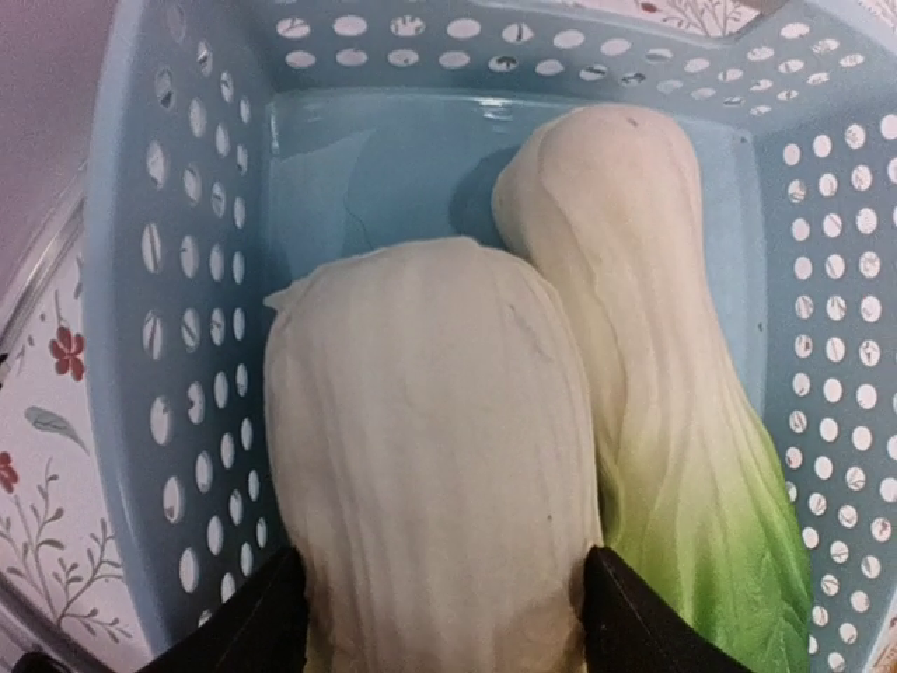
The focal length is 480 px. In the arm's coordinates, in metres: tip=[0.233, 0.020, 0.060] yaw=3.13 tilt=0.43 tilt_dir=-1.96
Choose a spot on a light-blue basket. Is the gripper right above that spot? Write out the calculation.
Light-blue basket: pixel (278, 139)
Going straight down, the gripper lands at: (445, 572)
Gap right in the picture ≈ -0.044 m
Gap up in the picture ≈ 0.110 m
Picture right, in the arm's axes = (cos(yaw), sin(yaw)) = (cos(3.13), sin(3.13)) = (-1.000, 0.012)
Picture up, in the arm's axes = (-sin(yaw), cos(yaw)) = (-0.012, -1.000)
Move = gap right · picture right + gap up · picture up = -0.044 · (-1.000, 0.012) + 0.110 · (-0.012, -1.000) = (0.043, -0.111) m
Target = tip + move = (0.233, 0.020) + (0.043, -0.111) = (0.276, -0.091) m
Length of the move = √(0.043² + (-0.111)²) = 0.119 m
Lined up (within 0.02 m)? 0.119 ≥ 0.02, so no
